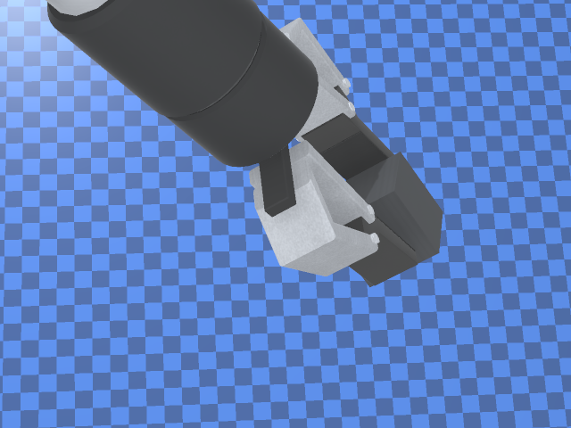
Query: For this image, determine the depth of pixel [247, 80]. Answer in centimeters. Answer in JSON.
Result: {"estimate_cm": 52.2}
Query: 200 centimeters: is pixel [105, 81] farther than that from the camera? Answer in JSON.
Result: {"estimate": false}
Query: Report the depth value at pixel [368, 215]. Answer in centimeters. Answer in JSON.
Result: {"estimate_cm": 57.2}
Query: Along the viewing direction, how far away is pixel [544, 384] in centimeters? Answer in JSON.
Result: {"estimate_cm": 81.5}
